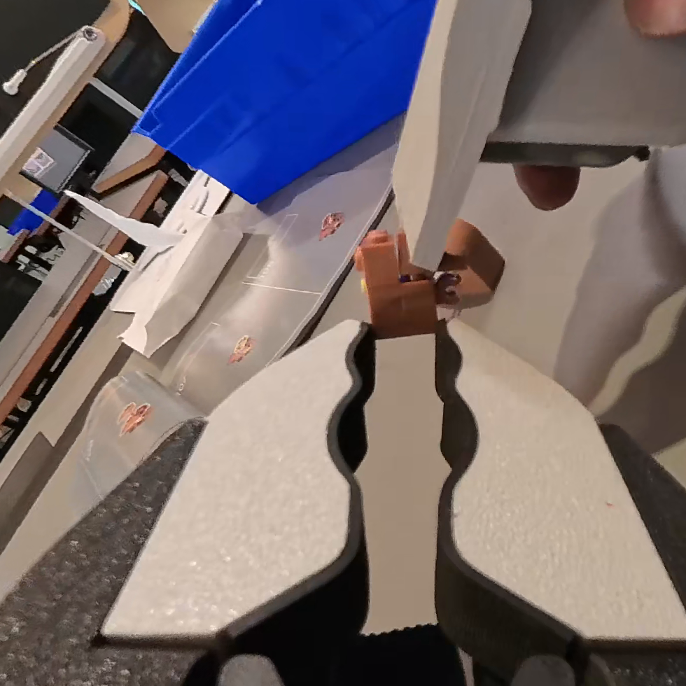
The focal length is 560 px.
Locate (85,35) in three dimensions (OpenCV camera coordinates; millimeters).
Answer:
(-238, -289, 589)

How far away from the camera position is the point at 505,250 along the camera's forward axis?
0.227 metres

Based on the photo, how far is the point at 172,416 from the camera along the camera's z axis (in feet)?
0.966

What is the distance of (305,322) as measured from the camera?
308 mm

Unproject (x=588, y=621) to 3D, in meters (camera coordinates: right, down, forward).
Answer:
(0.028, 0.032, 0.059)

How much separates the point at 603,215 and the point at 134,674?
0.653 feet

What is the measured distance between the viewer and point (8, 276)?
8.509 ft

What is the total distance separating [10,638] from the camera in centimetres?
6.5

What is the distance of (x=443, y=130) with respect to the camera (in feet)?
0.350

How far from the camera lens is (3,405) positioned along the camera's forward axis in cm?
159.9

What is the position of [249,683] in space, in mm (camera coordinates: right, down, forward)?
(-9, 35, 57)

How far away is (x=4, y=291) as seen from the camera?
2.581 m

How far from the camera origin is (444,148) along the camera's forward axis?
10.9cm
